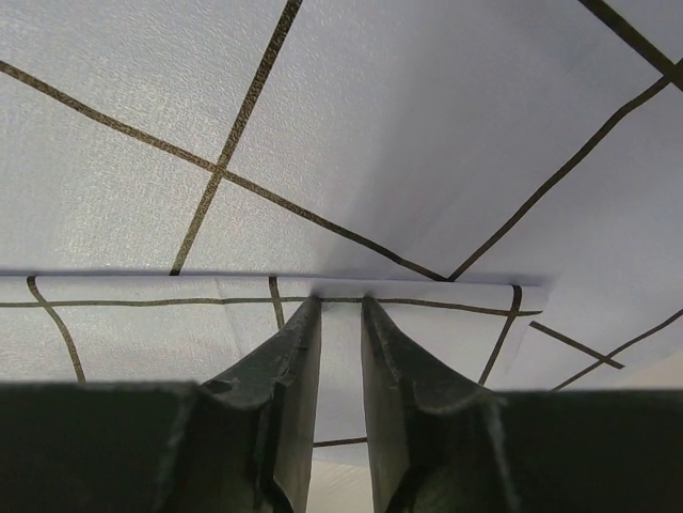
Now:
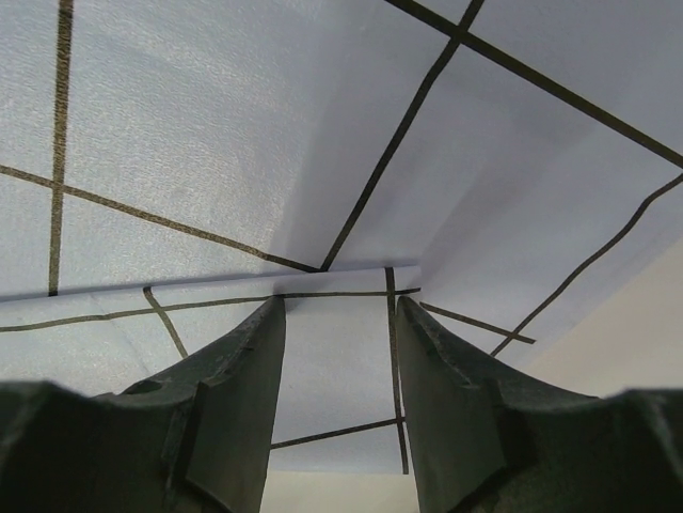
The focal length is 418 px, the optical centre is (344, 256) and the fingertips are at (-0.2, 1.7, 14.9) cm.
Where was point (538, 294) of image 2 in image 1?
[642, 324]
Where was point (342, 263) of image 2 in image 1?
[471, 276]
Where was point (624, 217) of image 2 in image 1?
out of view
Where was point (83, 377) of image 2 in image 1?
[177, 357]
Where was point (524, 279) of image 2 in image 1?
[637, 308]
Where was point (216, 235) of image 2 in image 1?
[358, 236]
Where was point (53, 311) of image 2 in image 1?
[172, 290]
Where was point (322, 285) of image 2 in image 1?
[446, 294]
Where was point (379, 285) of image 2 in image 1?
[504, 303]
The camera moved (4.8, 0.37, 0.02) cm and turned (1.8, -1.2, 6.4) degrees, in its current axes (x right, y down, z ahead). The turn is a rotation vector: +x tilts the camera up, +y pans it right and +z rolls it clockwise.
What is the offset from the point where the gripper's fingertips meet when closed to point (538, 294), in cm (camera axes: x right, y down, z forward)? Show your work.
Match in image 1: (642, 324)
Lens distortion: small
With the camera's turn undone = (642, 324) rotated by (-1.8, 1.2, -6.4) degrees = (663, 304)
Parallax in x = 663 − 538 = 125 px
Pixels from centre = 663 − 344 = 319 px
Depth = (focal length × move right − pixels from centre × move ahead) ÷ parallax = (418 × 4.8 − 319 × 0.02) ÷ 125 = (2006.4 − 6.38) ÷ 125 = 2000.02 ÷ 125 = 16.0 cm
Right of the camera = (x − centre x) × depth ÷ focal length = (538 − 344) × 16.0 ÷ 418 = 7.4 cm
Down from the camera = (y − centre y) × depth ÷ focal length = (294 − 256) × 16.0 ÷ 418 = 1.5 cm
From the fingertips = (right, down, depth) − fingertips = (7.4, 1.5, 16.0) − (-0.2, 1.7, 14.9) = (7.6, -0.2, 1.1) cm
Would the fingertips close on that exact spot? no
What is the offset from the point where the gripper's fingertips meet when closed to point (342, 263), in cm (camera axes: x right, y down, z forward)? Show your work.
Match in image 1: (471, 276)
Lens distortion: small
With the camera's turn undone = (471, 276) rotated by (-1.8, 1.2, -6.4) degrees = (483, 274)
Parallax in x = 483 − 342 = 141 px
Pixels from centre = 483 − 344 = 139 px
Depth = (focal length × move right − pixels from centre × move ahead) ÷ parallax = (418 × 4.8 − 139 × 0.02) ÷ 141 = (2006.4 − 2.78) ÷ 141 = 2003.62 ÷ 141 = 14.2 cm
Right of the camera = (x − centre x) × depth ÷ focal length = (342 − 344) × 14.2 ÷ 418 = -0.1 cm
Down from the camera = (y − centre y) × depth ÷ focal length = (263 − 256) × 14.2 ÷ 418 = 0.2 cm
From the fingertips = (right, down, depth) − fingertips = (-0.1, 0.2, 14.2) − (-0.2, 1.7, 14.9) = (0.1, -1.5, -0.7) cm
Would the fingertips close on that exact spot? maybe
